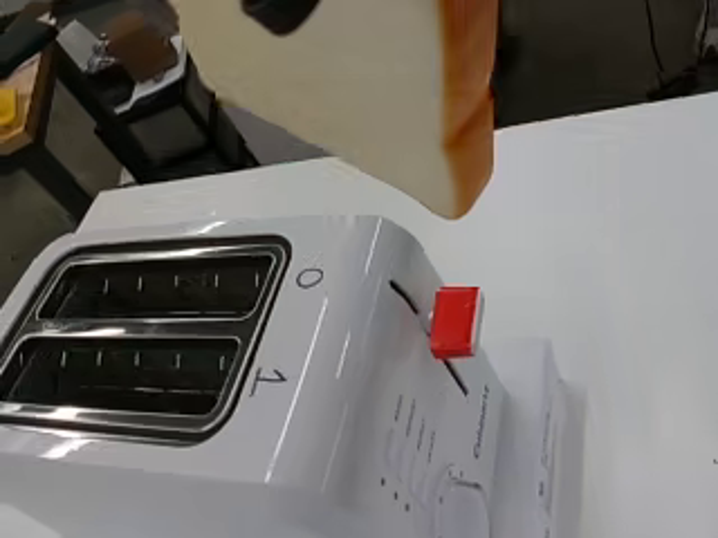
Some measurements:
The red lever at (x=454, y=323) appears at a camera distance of thirty-one centimetres.
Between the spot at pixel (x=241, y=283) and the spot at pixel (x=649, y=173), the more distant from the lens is the spot at pixel (x=649, y=173).
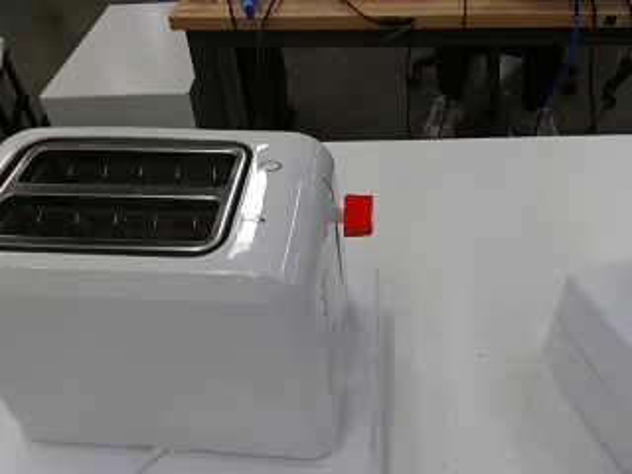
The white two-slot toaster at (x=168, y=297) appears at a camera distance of thirty-two centimetres.
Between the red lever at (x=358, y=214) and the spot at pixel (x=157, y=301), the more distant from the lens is the red lever at (x=358, y=214).
